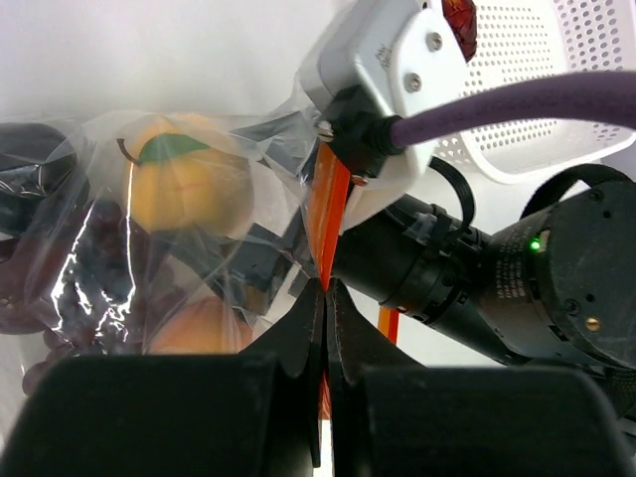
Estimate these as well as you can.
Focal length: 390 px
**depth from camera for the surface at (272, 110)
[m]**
About 0.324 m.

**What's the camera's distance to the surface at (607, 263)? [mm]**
About 108 mm.

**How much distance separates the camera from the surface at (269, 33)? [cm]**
About 32.4 cm.

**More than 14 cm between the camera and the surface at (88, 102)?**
Yes.

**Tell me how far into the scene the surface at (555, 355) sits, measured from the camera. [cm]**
About 13.2 cm.

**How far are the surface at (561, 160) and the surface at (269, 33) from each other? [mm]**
About 324 mm.

